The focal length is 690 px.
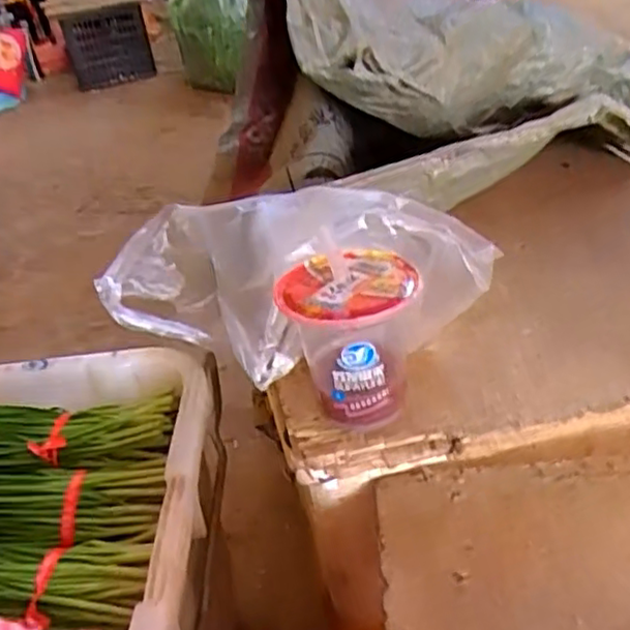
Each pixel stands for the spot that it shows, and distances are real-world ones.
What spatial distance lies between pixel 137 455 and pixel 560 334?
14.99 inches

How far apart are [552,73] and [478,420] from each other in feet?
1.85

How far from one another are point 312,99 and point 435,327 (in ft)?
1.15

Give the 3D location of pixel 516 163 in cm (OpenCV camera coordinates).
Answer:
(19.8, -14.8, 68.3)

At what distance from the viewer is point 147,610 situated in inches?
17.40

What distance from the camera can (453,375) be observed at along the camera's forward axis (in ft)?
1.63

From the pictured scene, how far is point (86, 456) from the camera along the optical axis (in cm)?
63.2

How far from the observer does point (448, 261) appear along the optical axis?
465 millimetres

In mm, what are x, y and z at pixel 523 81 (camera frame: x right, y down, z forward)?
(247, -276, 822)

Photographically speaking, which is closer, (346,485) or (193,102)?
(346,485)

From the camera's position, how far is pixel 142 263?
1.825 ft

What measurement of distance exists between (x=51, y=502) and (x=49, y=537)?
1.13 inches

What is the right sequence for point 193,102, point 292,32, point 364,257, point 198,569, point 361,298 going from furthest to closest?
point 193,102
point 292,32
point 198,569
point 364,257
point 361,298

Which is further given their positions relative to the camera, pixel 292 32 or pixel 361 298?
pixel 292 32

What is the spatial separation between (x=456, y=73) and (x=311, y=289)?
0.44 meters

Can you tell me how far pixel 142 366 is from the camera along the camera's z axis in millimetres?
674

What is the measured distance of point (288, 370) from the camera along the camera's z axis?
1.645 ft

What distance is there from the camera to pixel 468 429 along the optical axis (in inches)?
17.32

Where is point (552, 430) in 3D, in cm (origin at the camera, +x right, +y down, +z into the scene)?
(15.1, 7.4, 43.6)

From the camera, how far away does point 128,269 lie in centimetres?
55.0

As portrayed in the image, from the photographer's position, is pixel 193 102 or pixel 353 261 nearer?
pixel 353 261

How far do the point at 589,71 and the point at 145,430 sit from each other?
68.7 cm

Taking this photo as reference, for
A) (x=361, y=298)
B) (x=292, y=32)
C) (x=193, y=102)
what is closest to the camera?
(x=361, y=298)
